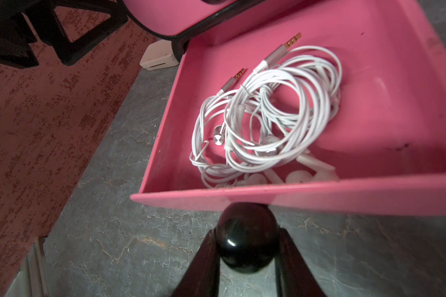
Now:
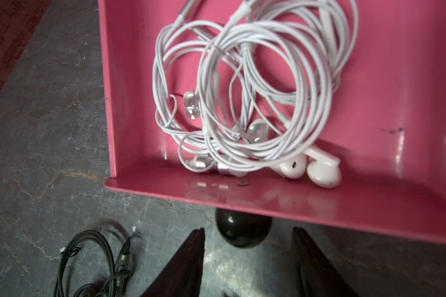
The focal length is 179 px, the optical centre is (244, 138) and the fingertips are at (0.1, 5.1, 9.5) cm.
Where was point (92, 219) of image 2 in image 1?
[161, 286]
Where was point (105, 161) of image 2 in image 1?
[171, 231]
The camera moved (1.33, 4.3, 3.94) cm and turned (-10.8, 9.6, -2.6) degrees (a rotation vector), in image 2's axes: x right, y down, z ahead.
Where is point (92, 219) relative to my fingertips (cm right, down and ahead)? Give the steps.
Same point in image 1: (161, 286)
Lens distortion: small
Without the rotation = (161, 286) rotated by (10.8, -9.6, 2.6) degrees = (129, 243)
Shift in x = 129 - 92 = 37 px
Pixels from centre = 129 - 244 = -115 px
Depth = (focal length * move right - pixels from centre * move ahead) / shift = (179 * 1.33 - (-115) * 3.94) / 37 = (238.07 - (-453.1)) / 37 = 691.17 / 37 = 18.7 cm
Right of the camera: about -15.9 cm
Down from the camera: about 8.0 cm
Offset = (right, down, depth) - fingertips = (-15.9, 8.0, 18.7) - (0.1, 5.1, 9.5) = (-16.0, 2.9, 9.2) cm
Between the fingers? no
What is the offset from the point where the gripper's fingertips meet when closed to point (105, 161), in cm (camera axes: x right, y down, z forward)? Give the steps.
Same point in image 1: (171, 231)
Lens distortion: small
Without the rotation = (171, 231) rotated by (10.8, -9.6, 2.6) degrees = (137, 193)
Shift in x = 137 - 105 = 32 px
Pixels from centre = 137 - 244 = -107 px
Depth = (focal length * move right - pixels from centre * move ahead) / shift = (179 * 1.33 - (-107) * 3.94) / 32 = (238.07 - (-421.58)) / 32 = 659.65 / 32 = 20.6 cm
Right of the camera = (x - centre x) * depth / focal length = (105 - 244) * 20.6 / 179 = -16.0 cm
Down from the camera = (y - centre y) * depth / focal length = (161 - 138) * 20.6 / 179 = 2.6 cm
Offset = (right, down, depth) - fingertips = (-16.0, 2.6, 20.6) - (0.1, 5.1, 9.5) = (-16.1, -2.5, 11.1) cm
Between the fingers? no
